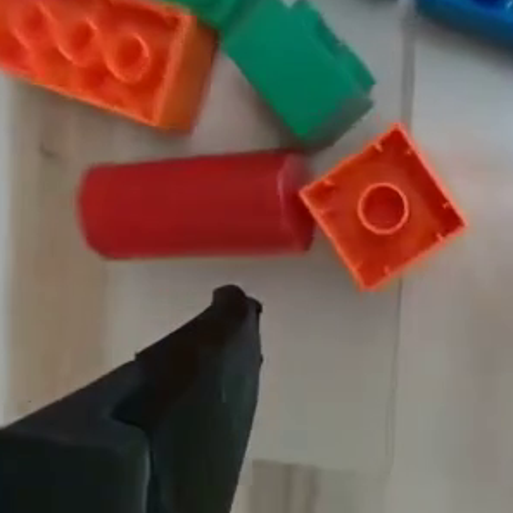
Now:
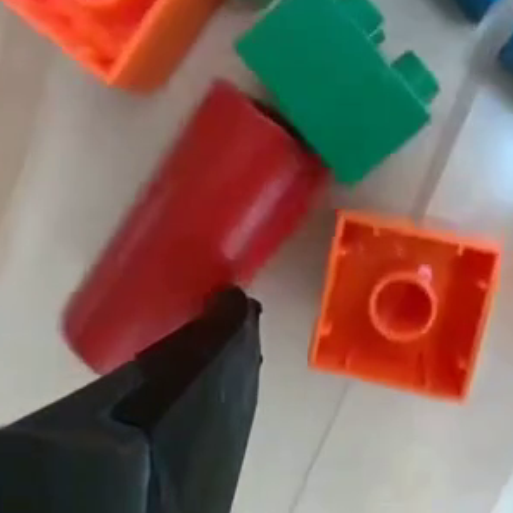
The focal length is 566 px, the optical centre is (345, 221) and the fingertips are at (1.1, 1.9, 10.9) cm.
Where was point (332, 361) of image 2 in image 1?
[376, 276]
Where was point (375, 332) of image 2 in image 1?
[382, 236]
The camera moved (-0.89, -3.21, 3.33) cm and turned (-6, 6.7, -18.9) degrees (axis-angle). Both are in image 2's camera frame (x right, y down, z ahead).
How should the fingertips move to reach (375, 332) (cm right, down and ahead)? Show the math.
In image 1: (382, 236)
Lens distortion: small
With the camera's turn undone = (382, 236) rotated by (6, -6.7, 18.9) degrees = (320, 178)
Shift in y = 178 - 332 = -154 px
Pixels from centre = 178 - 221 = -43 px
Depth = (focal length * move down - pixels from centre * move ahead) / shift = (566 * (-3.21) - (-43) * 3.33) / (-154) = (-1816.86 - (-143.19)) / (-154) = -1673.67 / (-154) = 10.9 cm
Right of the camera = (x - centre x) * depth / focal length = (375 - 345) * 10.9 / 566 = 0.6 cm
Down from the camera = (y - centre y) * depth / focal length = (332 - 221) * 10.9 / 566 = 2.1 cm
From the fingertips = (right, down, depth) - fingertips = (0.6, 2.1, 10.9) - (1.1, 1.9, 10.9) = (-0.5, 0.2, 0.0) cm
Would the fingertips close on that exact spot? yes
